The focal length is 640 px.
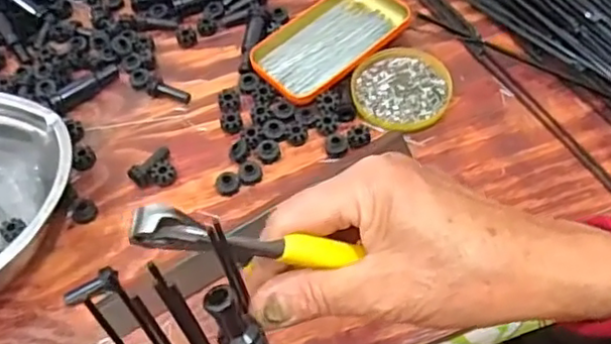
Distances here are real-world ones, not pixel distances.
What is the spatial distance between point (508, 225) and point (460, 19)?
1.292 feet

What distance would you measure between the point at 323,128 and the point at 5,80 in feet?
0.990

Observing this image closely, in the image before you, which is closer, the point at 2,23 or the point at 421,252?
the point at 421,252

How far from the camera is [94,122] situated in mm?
566

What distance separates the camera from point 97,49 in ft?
1.973

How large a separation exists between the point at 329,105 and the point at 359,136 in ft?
0.139

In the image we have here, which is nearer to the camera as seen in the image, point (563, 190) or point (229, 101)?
point (563, 190)

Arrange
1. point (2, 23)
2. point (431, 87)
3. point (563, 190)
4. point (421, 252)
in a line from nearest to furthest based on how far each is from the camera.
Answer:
point (421, 252)
point (563, 190)
point (431, 87)
point (2, 23)

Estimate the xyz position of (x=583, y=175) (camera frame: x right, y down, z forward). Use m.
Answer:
(0.218, 0.002, 0.508)

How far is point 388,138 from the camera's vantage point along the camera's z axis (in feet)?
1.715

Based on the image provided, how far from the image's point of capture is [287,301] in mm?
271

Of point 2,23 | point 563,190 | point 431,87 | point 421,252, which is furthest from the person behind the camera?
point 2,23

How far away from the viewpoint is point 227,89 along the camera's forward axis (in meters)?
0.569

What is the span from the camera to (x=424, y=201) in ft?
0.842

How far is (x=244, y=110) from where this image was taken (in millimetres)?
553

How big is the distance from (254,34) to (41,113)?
203mm

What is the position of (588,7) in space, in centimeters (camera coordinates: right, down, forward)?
(25.0, -14.6, 57.0)

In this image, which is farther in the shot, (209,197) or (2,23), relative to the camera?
(2,23)

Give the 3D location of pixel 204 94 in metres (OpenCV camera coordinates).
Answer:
(-0.090, -0.069, 0.569)

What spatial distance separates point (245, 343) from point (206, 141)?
307 mm

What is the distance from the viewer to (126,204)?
1.693 ft

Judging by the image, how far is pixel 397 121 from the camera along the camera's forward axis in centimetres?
54.0
